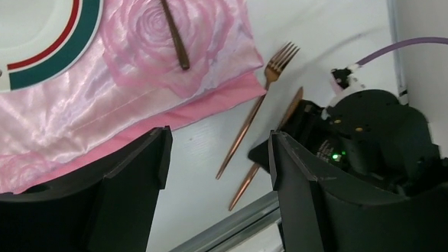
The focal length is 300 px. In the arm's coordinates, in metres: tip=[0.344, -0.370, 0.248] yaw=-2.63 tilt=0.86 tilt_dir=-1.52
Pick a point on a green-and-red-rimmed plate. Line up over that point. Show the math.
Green-and-red-rimmed plate: at (31, 0)
Going straight down, the gripper lands at: (138, 94)
Offset right in the image ≈ -0.099 m
Offset up in the image ≈ 0.096 m
Image right, in the arm's axes = (cos(yaw), sin(yaw)) = (cos(-2.63), sin(-2.63)) = (-0.872, -0.490)
Image up, in the arm's axes = (-sin(yaw), cos(yaw)) = (0.490, -0.872)
Move = offset right · image right + offset up · image up = -0.099 · (-0.872, -0.490) + 0.096 · (0.490, -0.872) = (0.133, -0.035) m
New position = tip + move = (0.344, -0.370) + (0.133, -0.035) = (0.477, -0.405) m
Distance to move = √(0.133² + (-0.035)²) = 0.138 m
Lined up before the move (within 0.02 m)? 0.138 ≥ 0.02, so no
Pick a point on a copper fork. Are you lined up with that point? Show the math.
Copper fork: at (257, 108)
Going straight down, the gripper lands at: (138, 94)
Offset right in the image ≈ 0.163 m
Offset up in the image ≈ -0.027 m
Image right, in the arm's axes = (cos(yaw), sin(yaw)) = (cos(-2.63), sin(-2.63)) = (-0.872, -0.490)
Image up, in the arm's axes = (-sin(yaw), cos(yaw)) = (0.490, -0.872)
Move = offset right · image right + offset up · image up = 0.163 · (-0.872, -0.490) + (-0.027) · (0.490, -0.872) = (-0.155, -0.056) m
New position = tip + move = (0.344, -0.370) + (-0.155, -0.056) = (0.189, -0.426) m
Distance to move = √((-0.155)² + (-0.056)²) = 0.165 m
Lined up (within 0.02 m)? 0.165 ≥ 0.02, so no
